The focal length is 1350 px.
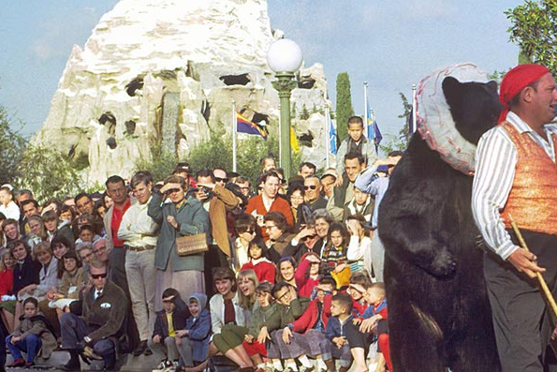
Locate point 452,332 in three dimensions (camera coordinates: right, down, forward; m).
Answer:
(1.00, 0.84, 7.77)

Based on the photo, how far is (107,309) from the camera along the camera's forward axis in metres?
13.9

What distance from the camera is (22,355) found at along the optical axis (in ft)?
48.2

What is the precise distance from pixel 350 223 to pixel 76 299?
11.5ft

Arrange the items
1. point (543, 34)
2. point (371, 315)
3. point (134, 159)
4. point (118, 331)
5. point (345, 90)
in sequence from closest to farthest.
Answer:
1. point (371, 315)
2. point (118, 331)
3. point (543, 34)
4. point (345, 90)
5. point (134, 159)

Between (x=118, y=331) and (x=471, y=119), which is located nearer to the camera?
(x=471, y=119)

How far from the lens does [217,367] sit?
1270 centimetres

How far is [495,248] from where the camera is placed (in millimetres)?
6768

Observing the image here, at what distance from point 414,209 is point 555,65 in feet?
70.5

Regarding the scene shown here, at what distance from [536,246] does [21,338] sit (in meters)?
8.83

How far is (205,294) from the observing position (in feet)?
45.4

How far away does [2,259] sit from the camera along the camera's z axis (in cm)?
1693

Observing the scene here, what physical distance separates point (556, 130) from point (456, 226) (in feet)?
2.89

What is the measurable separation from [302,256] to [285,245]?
562 mm

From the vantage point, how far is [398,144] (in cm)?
4392

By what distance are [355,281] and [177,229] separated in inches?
98.4

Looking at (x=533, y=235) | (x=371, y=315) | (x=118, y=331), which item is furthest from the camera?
(x=118, y=331)

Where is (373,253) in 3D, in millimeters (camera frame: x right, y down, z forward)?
(871, 620, 12426)

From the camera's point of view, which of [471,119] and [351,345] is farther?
[351,345]

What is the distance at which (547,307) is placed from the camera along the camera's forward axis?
7110 millimetres

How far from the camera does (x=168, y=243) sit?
13839 mm

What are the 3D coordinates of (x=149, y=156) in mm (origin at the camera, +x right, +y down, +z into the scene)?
(-7636, -1774, 79675)
